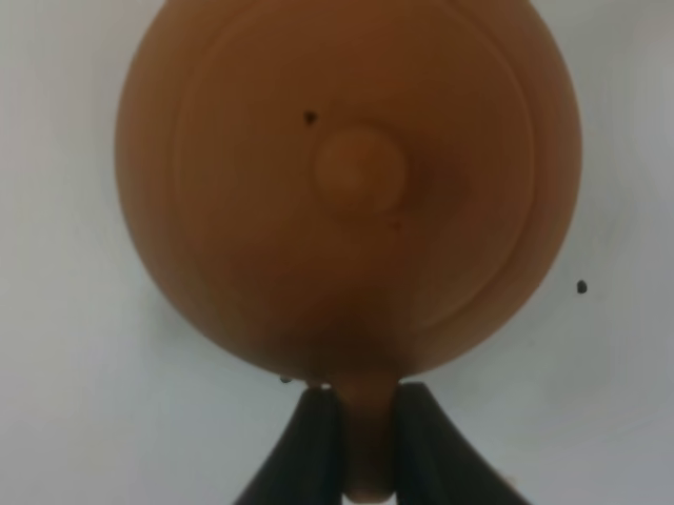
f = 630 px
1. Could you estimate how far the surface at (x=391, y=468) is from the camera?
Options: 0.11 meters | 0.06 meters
0.11 meters
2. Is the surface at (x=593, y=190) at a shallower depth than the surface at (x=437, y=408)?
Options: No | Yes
No
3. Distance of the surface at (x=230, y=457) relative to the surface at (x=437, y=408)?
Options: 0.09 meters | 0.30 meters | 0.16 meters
0.09 meters
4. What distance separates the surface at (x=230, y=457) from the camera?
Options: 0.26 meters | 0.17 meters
0.17 meters
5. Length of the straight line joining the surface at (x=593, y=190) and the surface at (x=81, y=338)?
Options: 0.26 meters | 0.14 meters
0.14 meters
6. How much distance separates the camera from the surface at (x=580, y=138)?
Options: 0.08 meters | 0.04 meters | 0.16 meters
0.16 meters
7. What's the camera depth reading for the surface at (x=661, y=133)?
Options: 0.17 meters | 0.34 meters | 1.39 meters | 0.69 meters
0.17 meters
